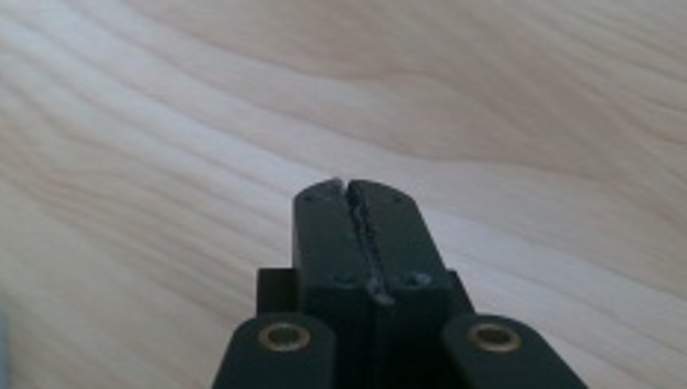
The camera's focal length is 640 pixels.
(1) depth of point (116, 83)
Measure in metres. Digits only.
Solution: 0.16
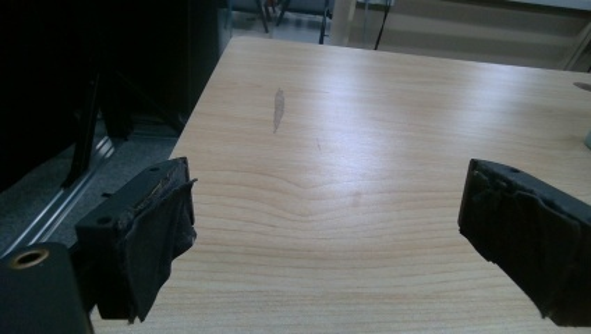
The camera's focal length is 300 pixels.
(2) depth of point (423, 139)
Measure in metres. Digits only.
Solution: 0.27
